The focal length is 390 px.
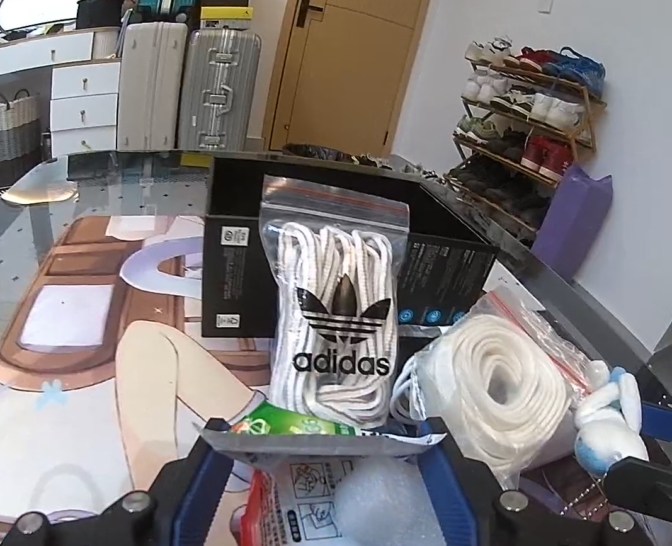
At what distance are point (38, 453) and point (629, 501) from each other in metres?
0.234

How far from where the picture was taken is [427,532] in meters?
0.096

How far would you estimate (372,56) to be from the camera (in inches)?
90.25

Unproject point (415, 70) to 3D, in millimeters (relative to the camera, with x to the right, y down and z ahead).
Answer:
(551, -1422, 2400)

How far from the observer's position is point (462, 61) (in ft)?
6.592

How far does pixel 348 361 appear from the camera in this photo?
0.164 metres

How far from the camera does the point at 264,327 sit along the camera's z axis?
0.216m

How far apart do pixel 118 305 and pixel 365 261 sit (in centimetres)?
15.4

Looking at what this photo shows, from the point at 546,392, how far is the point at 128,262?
0.274 meters

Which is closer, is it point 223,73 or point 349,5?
point 223,73

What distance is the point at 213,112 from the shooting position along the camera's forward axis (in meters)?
1.682

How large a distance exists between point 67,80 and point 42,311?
5.886 ft

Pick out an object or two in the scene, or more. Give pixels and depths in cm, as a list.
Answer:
- black box (234,259): 18.9 cm
- flat packet (322,511): 10.8 cm

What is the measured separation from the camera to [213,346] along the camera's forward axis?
0.204 metres

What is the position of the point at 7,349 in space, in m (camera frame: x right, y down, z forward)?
(-0.187, 0.035, 0.158)

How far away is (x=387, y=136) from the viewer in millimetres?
2677

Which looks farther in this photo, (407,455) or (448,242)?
(448,242)

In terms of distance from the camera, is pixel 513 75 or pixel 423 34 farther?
pixel 423 34
